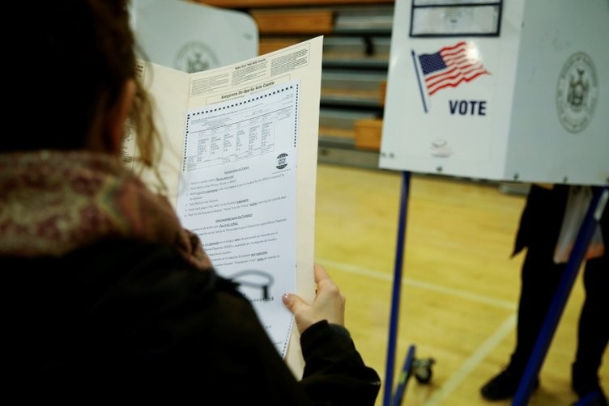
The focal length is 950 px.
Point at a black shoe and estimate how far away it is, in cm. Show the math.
Position in the image: (503, 385)
Edge pixels: (480, 393), (538, 378)
Span in the image = √((538 − 480)² + (393 − 378)²) = 60 px
True span ≈ 23.0 cm
Distance from the camera = focal length × true span / span in the image = 950 × 23.0 / 60 = 364.2 cm
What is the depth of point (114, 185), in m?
1.58
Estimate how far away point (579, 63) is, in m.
2.90
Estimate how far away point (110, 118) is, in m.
1.63
